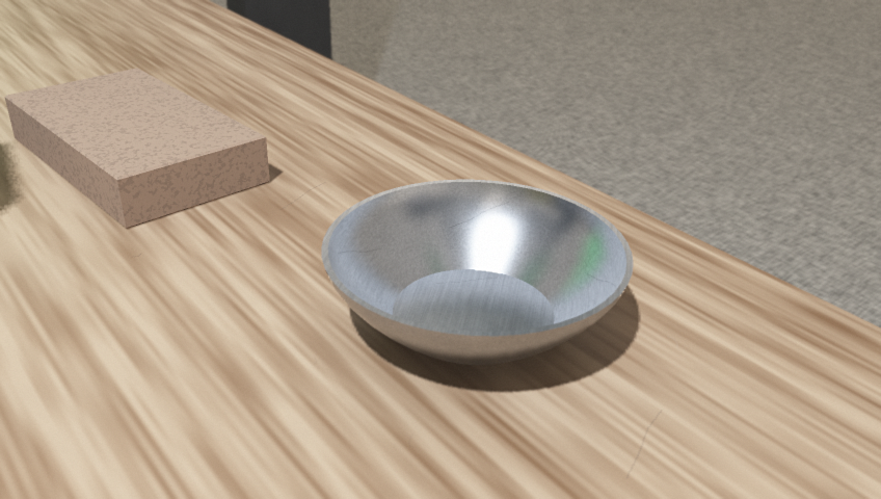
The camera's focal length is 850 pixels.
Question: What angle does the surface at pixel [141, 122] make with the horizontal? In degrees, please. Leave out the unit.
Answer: 0

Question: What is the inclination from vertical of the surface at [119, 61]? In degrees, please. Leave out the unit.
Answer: 90

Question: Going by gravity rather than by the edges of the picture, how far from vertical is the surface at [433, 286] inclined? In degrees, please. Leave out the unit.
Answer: 90

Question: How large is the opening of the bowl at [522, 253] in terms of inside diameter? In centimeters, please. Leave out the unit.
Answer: 9.2

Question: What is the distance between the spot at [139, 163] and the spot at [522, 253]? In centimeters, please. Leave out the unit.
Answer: 15.1

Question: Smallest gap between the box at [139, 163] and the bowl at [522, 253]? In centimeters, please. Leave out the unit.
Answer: 8.3

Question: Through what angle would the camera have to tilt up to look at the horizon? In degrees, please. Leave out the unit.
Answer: 30

